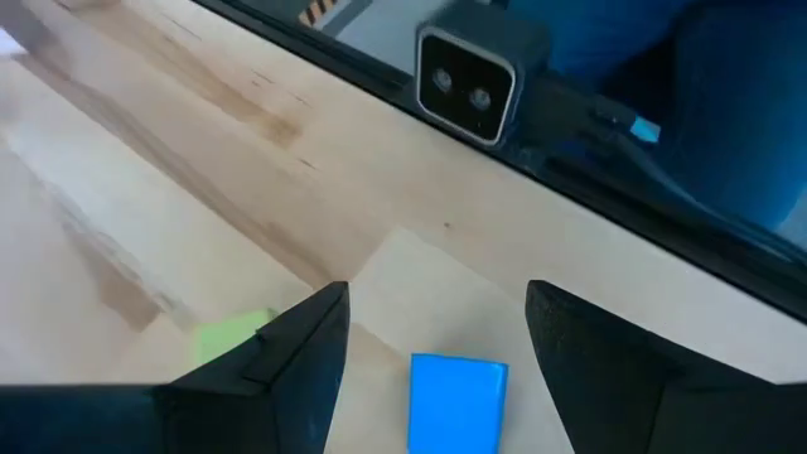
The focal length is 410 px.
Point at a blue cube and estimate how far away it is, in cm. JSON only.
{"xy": [459, 402], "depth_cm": 12.4}
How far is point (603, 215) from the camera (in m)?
0.17
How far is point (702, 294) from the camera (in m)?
0.15
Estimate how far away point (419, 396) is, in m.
0.13
